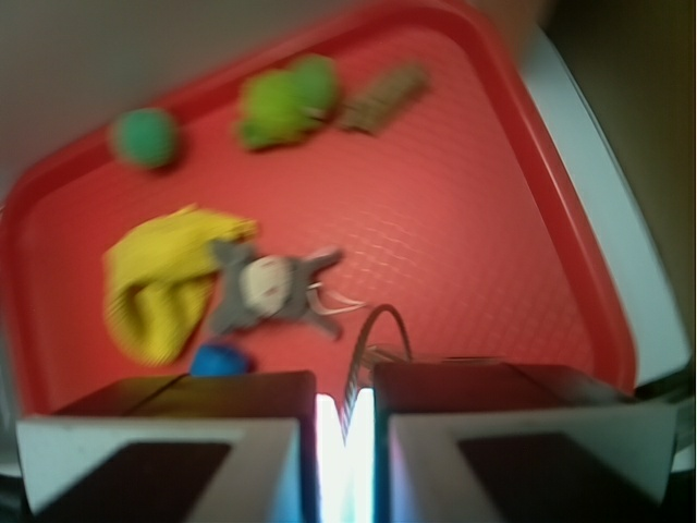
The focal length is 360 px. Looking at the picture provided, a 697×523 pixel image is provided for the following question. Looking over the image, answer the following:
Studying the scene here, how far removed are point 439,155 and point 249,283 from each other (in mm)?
149

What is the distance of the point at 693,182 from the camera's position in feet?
0.579

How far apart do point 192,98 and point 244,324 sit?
0.563ft

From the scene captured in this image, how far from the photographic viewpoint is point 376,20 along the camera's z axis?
0.241m

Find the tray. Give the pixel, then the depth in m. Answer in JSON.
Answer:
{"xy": [468, 218], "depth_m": 0.231}

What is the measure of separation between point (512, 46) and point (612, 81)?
6.6cm

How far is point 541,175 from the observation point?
0.217 meters

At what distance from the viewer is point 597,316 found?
0.680ft

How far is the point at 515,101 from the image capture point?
0.716 ft

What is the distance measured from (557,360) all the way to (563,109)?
16.7 centimetres

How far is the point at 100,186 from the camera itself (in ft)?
0.906

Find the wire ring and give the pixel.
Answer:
(381,323)

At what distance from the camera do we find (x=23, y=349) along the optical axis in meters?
0.272

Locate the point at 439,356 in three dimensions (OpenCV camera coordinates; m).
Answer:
(0.069, 0.057, 0.226)

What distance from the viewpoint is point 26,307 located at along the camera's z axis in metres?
0.281

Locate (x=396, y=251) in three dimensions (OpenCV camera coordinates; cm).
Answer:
(4.3, -1.0, 23.6)
